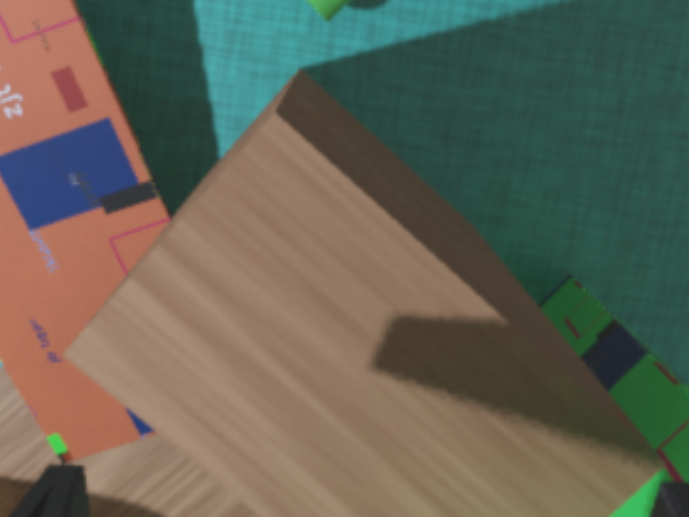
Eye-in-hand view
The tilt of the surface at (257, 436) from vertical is 90 degrees.
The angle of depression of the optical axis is 77 degrees.
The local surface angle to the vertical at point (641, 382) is 11 degrees.
